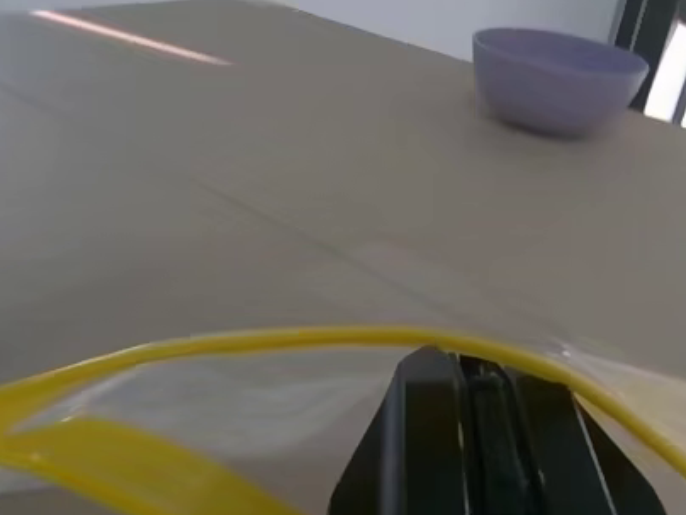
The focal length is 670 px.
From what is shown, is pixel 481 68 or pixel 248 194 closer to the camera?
pixel 248 194

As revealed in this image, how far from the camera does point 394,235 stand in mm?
337

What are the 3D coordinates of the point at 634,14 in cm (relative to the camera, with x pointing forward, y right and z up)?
(78.6, 34.6, 28.9)

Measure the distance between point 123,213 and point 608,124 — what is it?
0.357m

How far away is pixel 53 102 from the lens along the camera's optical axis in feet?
1.487

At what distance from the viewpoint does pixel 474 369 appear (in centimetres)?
8.3

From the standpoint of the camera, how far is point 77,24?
0.645m

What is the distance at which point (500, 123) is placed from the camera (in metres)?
0.512

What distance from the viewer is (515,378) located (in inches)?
3.06

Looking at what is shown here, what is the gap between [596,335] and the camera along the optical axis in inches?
10.80

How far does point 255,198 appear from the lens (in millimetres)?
359

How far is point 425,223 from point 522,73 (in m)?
0.185

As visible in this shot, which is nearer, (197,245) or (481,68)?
(197,245)

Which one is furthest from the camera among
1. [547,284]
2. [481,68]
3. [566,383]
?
[481,68]

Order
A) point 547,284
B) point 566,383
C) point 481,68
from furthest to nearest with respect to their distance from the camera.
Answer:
point 481,68
point 547,284
point 566,383

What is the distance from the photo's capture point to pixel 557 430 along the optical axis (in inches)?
2.69

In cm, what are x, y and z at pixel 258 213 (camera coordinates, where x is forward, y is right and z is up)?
(34.3, -4.1, 2.1)

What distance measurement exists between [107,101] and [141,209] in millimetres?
165

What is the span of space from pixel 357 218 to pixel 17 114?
231 millimetres

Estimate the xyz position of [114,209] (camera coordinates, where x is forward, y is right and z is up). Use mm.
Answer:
(334, -109, 22)

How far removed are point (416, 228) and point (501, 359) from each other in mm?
267

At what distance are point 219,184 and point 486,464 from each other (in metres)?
0.319
